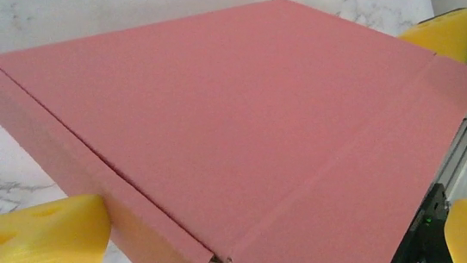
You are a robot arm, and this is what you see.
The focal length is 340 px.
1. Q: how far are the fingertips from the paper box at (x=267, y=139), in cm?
2.4
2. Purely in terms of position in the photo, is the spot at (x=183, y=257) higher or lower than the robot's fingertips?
lower
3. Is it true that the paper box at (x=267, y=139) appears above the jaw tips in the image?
yes
